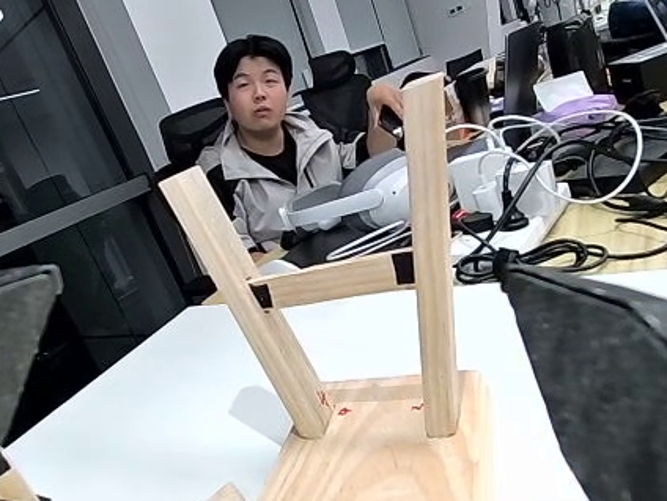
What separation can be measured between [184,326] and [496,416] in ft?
1.66

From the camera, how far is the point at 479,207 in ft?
2.12

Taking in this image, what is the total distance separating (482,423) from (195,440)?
25.7 centimetres

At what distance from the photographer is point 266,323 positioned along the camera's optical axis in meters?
0.34

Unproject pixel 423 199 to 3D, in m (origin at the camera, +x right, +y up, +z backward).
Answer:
(0.050, 0.029, -0.273)

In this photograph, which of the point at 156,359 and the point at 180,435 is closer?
the point at 180,435

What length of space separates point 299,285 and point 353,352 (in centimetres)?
18.3

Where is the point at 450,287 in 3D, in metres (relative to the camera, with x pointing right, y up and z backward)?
(0.068, -0.022, -0.289)

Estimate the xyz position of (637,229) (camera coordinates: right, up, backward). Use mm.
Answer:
(329, 23, -565)

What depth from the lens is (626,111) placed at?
2.750ft

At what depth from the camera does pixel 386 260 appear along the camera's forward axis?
0.30 m

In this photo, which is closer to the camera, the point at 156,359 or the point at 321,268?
the point at 321,268

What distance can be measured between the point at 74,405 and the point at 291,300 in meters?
0.42

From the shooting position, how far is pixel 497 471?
30.5 centimetres

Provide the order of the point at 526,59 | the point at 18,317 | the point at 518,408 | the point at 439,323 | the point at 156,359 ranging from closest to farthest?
the point at 18,317
the point at 439,323
the point at 518,408
the point at 156,359
the point at 526,59

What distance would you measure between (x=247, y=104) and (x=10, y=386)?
1.16 meters

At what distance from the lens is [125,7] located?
1597mm

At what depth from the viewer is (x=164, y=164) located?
72.22 inches

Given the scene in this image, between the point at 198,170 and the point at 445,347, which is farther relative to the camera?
the point at 198,170

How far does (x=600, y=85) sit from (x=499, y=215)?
26.20 inches

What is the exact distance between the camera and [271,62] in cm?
115.4

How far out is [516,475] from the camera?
0.981ft

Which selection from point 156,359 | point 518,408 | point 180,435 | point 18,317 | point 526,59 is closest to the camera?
point 18,317
